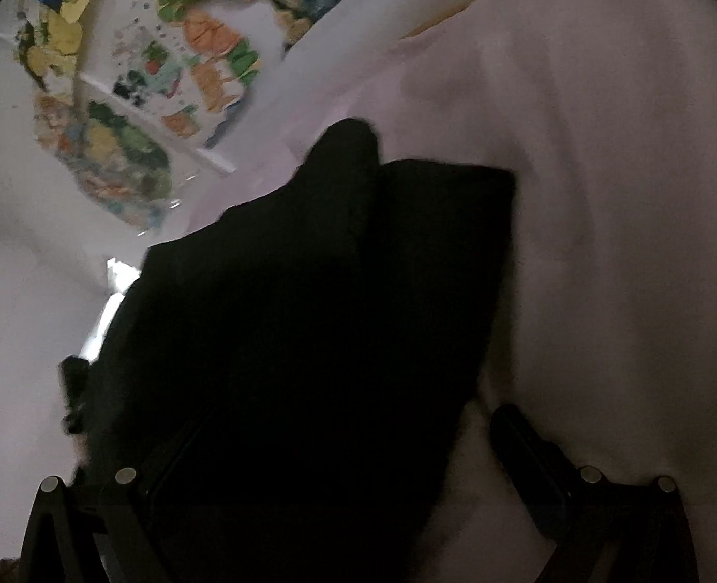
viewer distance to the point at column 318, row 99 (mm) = 349
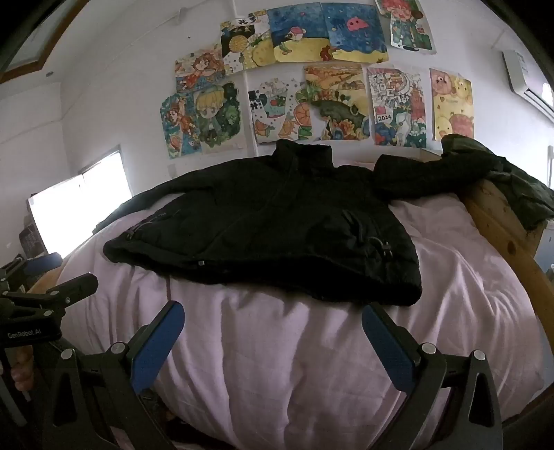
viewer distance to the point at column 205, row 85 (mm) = 824
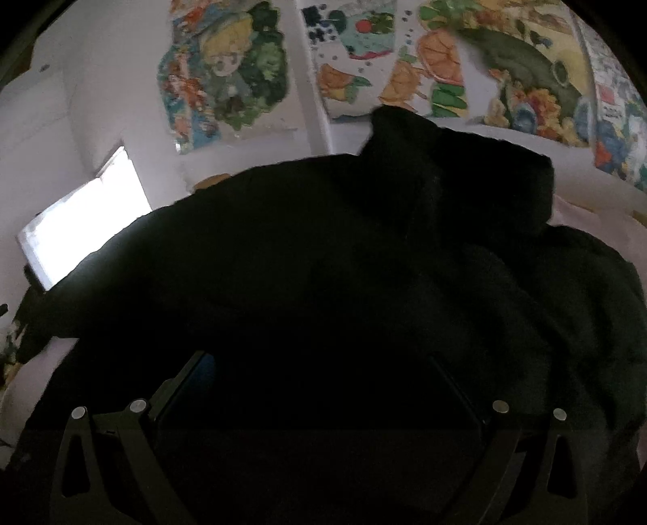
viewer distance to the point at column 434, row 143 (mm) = 217
